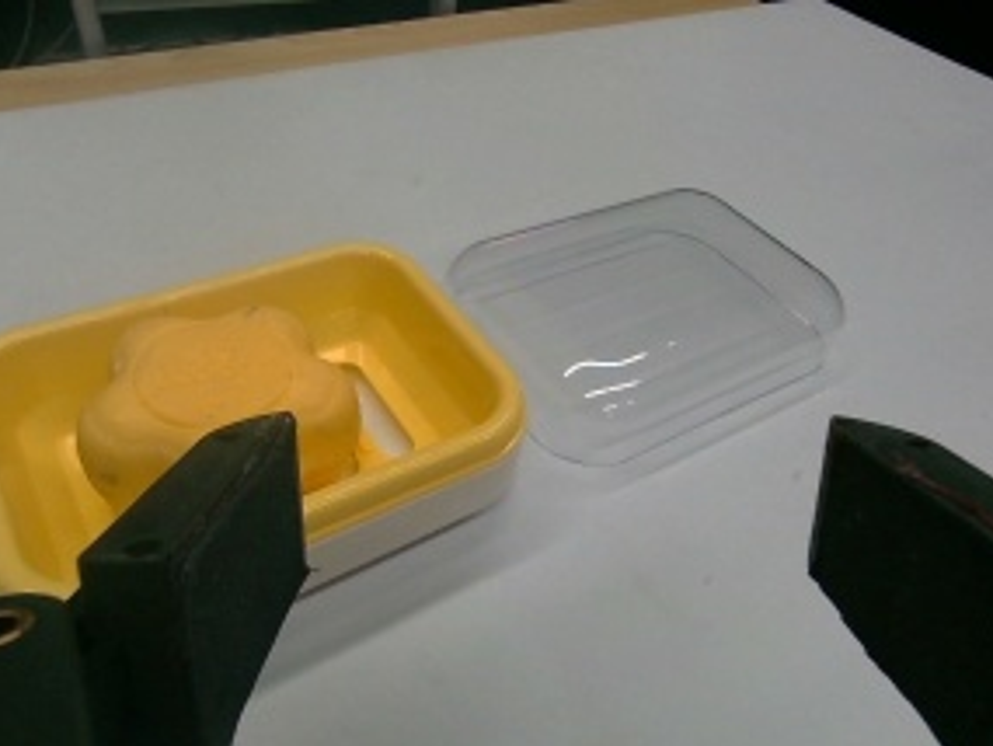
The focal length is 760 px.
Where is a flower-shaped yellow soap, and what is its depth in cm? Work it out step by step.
Position in the image: (203, 374)
Edges: (82, 417), (352, 392)
Apparent size = √((352 - 82)² + (417 - 392)²) = 271 px
Real size ≈ 6.1 cm
Distance = focal length × real size / apparent size = 760 × 6.1 / 271 = 17.1 cm
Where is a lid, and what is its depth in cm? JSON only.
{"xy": [656, 315], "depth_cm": 28.6}
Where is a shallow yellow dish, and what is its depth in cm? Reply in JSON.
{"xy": [388, 329], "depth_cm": 24.1}
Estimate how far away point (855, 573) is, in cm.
8.8
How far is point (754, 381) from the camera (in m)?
0.267
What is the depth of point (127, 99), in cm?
35.6
